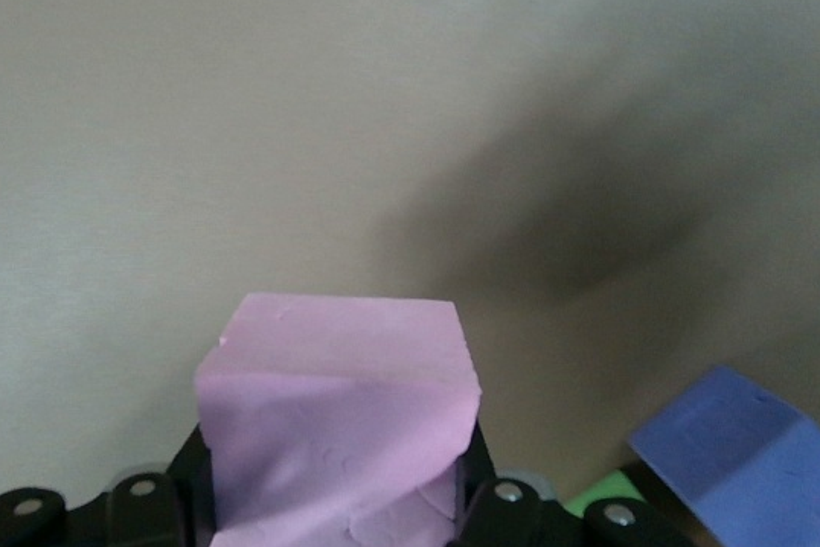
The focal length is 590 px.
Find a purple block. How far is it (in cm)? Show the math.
Position in the image: (747, 460)
Edges: (702, 524), (812, 422)
Apparent size = √((812 − 702)² + (524 − 422)²) = 150 px
Real size ≈ 6.1 cm
Distance from the camera = focal length × real size / apparent size = 590 × 6.1 / 150 = 24.0 cm
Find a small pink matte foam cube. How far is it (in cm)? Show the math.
Position in the image: (337, 403)
Edges: (206, 441), (468, 441)
Apparent size = 468 − 206 = 262 px
Real size ≈ 5.9 cm
Distance from the camera = focal length × real size / apparent size = 590 × 5.9 / 262 = 13.3 cm
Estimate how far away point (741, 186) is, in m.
0.281
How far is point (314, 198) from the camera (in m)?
0.275
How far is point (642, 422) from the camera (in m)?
0.294
